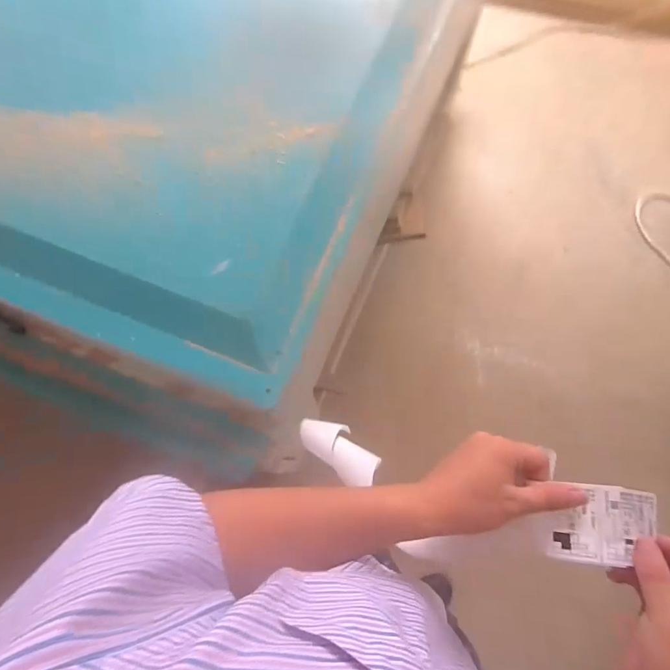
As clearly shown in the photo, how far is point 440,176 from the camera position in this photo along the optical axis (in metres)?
1.63

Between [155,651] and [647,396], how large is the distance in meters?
1.80

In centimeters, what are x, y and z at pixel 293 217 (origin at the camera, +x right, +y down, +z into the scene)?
(-5.7, -16.2, 63.2)

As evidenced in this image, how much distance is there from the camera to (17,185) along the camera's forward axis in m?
0.64

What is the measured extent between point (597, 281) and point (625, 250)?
0.449 feet

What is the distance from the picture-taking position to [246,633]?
8.20 inches

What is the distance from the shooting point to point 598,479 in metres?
1.63

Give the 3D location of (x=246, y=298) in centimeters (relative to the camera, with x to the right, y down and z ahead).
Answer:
(-11.9, -4.8, 61.0)

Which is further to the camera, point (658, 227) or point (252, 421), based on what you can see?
point (658, 227)

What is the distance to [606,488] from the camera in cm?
36.2

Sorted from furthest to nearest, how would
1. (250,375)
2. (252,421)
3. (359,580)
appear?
1. (252,421)
2. (250,375)
3. (359,580)

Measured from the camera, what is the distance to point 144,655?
18.3 centimetres

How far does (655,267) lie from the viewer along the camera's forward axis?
1.51 m

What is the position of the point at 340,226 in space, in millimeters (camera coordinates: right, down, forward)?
(8, -152, 640)

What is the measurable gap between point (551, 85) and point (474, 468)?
68.43 inches

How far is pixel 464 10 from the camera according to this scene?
1.09 meters

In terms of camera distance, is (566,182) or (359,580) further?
(566,182)

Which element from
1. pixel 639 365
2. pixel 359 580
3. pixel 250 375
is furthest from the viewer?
pixel 639 365

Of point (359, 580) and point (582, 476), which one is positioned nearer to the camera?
point (359, 580)

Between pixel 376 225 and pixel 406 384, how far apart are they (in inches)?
21.14

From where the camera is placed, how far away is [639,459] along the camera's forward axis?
5.166 ft

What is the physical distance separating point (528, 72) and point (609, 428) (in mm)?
1319

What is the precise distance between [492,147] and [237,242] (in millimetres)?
1384
